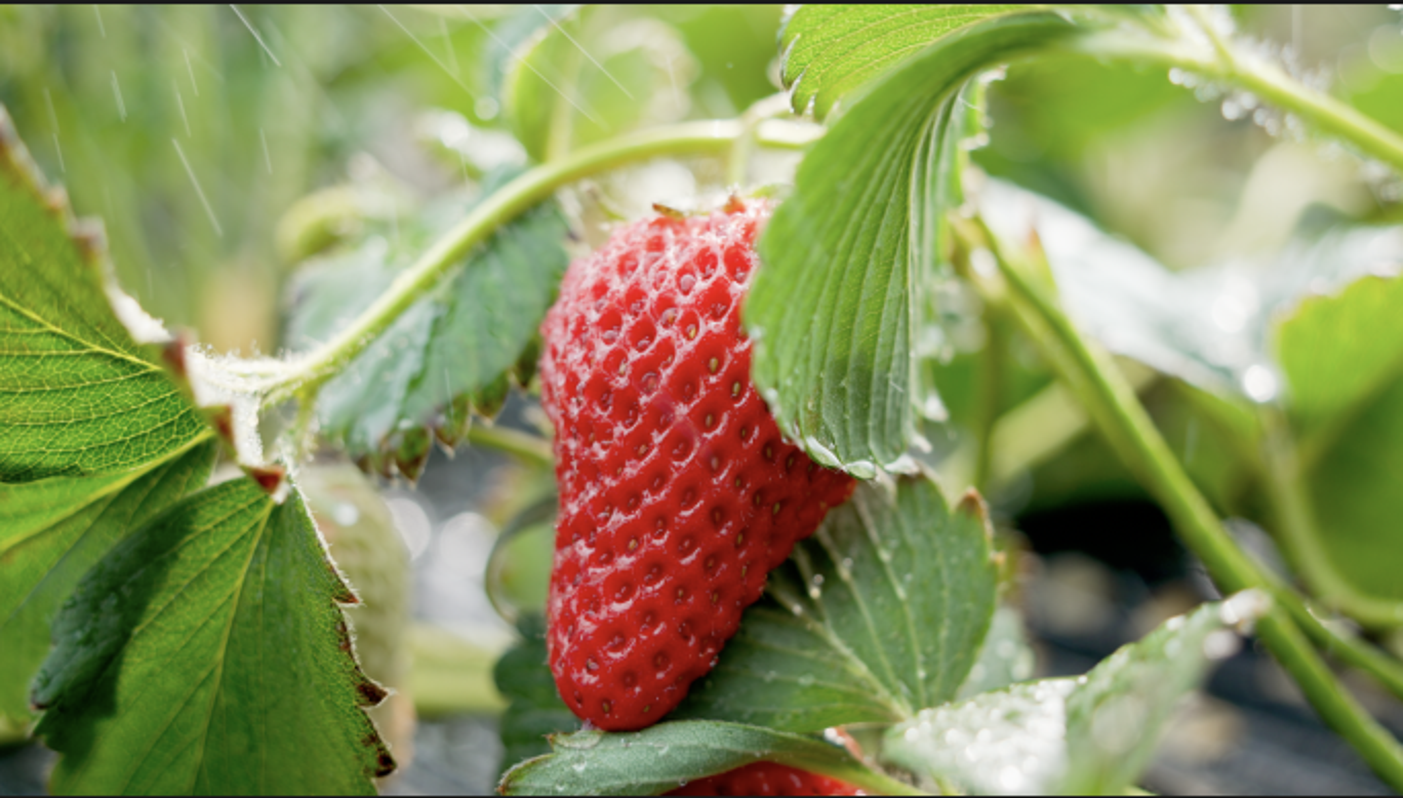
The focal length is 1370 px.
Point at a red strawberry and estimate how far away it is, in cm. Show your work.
Location: (661, 464)
Endpoints: (649, 723), (677, 218)
Size in the image = sqrt((677 - 649)^2 + (723 - 218)^2) = 506 px
True size ≈ 4.5 cm
Distance = focal length * true size / size in the image = 1370 * 4.5 / 506 = 12.2 cm
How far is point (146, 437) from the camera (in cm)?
12.5
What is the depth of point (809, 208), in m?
0.10
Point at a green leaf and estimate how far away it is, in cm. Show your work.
Location: (864, 255)
Endpoints: (803, 444), (971, 25)
Size in the image = sqrt((971 - 803)^2 + (444 - 25)^2) = 451 px
True size ≈ 3.5 cm
Distance = focal length * true size / size in the image = 1370 * 3.5 / 451 = 10.6 cm
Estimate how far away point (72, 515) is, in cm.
13.3
